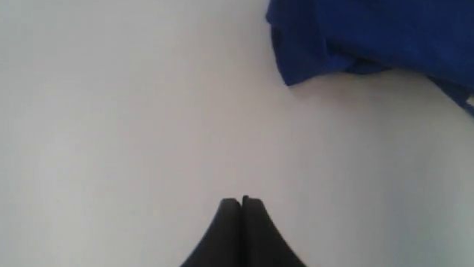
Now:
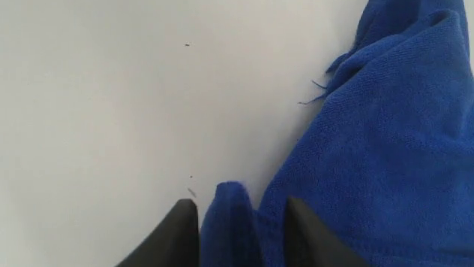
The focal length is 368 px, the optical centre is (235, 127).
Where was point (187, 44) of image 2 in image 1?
out of view
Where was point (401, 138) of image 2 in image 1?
out of view
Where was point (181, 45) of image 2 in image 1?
out of view
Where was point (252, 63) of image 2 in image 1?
out of view
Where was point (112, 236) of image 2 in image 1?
out of view
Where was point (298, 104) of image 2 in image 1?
out of view
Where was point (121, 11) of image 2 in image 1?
out of view
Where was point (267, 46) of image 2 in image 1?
out of view
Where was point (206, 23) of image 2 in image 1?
out of view
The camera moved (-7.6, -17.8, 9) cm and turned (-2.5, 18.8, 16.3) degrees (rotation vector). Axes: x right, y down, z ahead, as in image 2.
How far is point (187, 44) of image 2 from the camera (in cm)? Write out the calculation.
Match in image 1: out of view, so can't triangulate
Depth ≈ 20.8 cm
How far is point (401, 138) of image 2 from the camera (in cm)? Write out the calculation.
Match in image 1: out of view, so can't triangulate
Depth ≈ 21.7 cm
